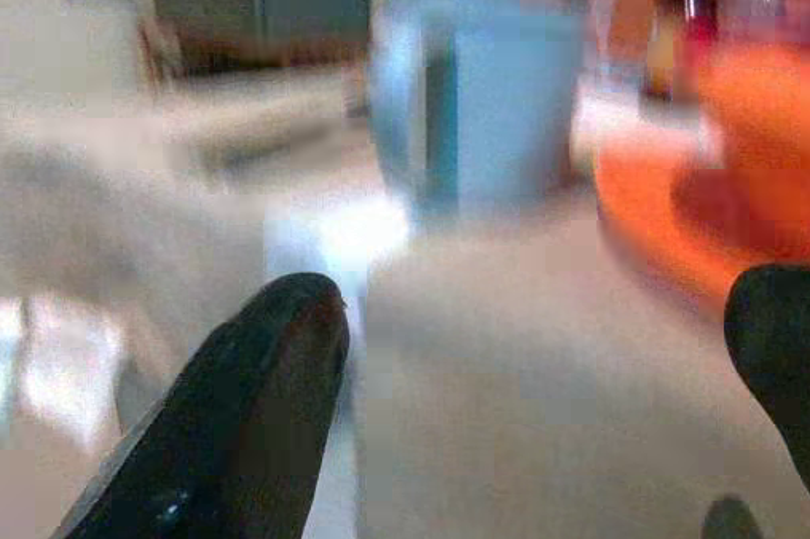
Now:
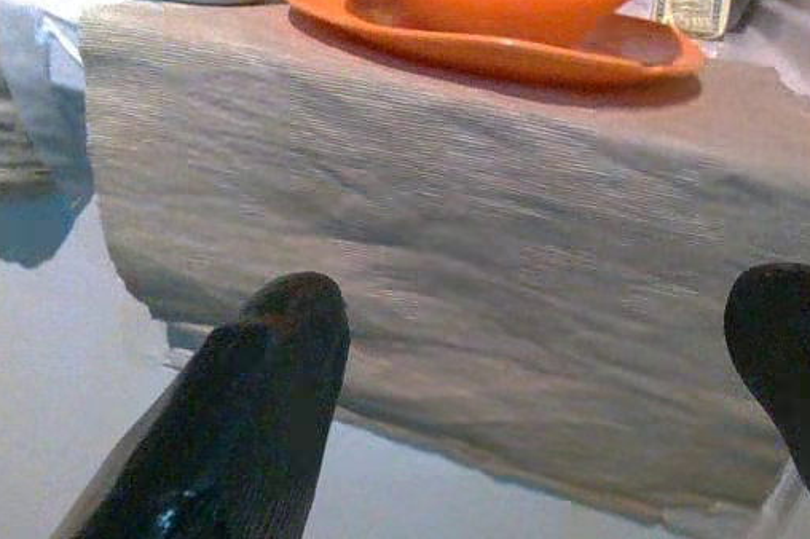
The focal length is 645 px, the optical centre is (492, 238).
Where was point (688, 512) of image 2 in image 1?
out of view
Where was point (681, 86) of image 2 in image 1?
out of view
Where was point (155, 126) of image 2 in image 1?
[443, 418]
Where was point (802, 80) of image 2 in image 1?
out of view
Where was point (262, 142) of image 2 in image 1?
[598, 475]
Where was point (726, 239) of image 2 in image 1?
out of view
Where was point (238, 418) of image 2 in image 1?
on the gripper
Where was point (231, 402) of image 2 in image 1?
on the gripper
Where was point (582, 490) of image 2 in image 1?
out of view
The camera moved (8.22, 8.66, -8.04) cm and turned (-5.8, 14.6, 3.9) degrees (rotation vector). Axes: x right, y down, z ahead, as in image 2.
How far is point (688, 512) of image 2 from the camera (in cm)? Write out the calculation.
Same point in image 1: out of view, so can't triangulate
Estimated depth ≈ 29.7 cm
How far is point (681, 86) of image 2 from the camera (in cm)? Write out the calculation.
Same point in image 1: out of view, so can't triangulate
Estimated depth ≈ 29.6 cm
